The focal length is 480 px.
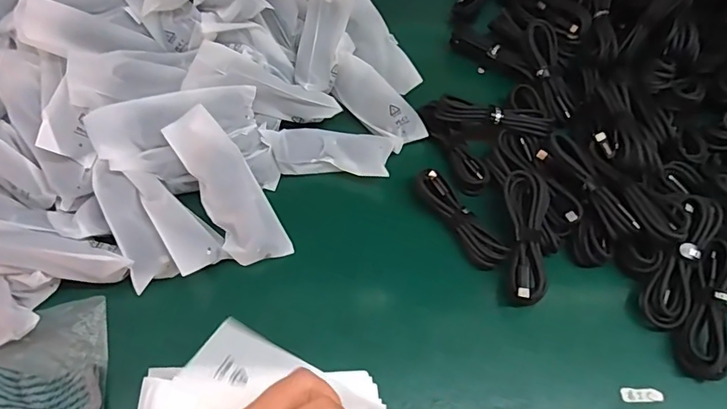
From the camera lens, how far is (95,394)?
35.5cm

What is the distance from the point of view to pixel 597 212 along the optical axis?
43.8 cm

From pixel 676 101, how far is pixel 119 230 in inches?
20.92

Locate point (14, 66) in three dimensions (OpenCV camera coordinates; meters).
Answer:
(-0.312, -0.123, 0.400)

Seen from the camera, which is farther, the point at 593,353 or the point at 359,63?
the point at 359,63

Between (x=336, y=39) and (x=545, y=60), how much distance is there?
21.9 centimetres

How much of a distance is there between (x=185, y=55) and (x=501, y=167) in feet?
1.06

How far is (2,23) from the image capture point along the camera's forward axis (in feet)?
1.38

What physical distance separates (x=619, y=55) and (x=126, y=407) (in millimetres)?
579

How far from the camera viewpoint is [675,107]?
19.33 inches

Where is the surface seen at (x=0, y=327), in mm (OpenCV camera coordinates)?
(-291, 99, 359)

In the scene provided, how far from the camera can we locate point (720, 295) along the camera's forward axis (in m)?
0.40

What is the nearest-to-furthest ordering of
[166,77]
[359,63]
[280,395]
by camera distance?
[280,395] → [166,77] → [359,63]

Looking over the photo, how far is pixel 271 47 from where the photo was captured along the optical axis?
1.623 feet

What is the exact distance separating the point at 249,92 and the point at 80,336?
0.864 feet

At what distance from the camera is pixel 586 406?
382 millimetres

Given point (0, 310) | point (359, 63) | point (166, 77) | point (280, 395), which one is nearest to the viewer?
point (280, 395)

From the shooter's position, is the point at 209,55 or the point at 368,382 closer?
the point at 368,382

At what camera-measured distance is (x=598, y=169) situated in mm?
444

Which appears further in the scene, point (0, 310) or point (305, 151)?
point (305, 151)

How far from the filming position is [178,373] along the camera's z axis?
0.37m

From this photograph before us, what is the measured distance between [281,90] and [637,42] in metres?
0.37

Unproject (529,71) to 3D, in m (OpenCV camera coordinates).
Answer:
(0.172, -0.141, 0.526)
